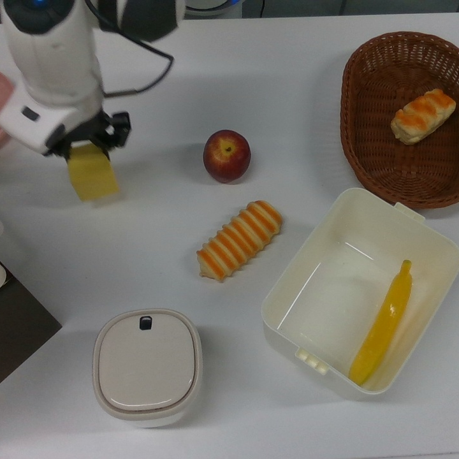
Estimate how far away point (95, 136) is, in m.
0.779
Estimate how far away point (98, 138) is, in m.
0.786
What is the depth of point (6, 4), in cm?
52.8
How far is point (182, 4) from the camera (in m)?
0.626
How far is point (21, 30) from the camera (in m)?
0.532
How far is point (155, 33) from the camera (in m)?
0.630
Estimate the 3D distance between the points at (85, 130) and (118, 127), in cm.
7.7
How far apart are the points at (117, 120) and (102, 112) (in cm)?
4.8
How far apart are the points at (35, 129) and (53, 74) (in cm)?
8.8
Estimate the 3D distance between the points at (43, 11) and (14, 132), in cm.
16.9
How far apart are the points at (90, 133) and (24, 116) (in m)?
0.101
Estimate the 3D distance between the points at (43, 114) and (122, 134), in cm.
16.1
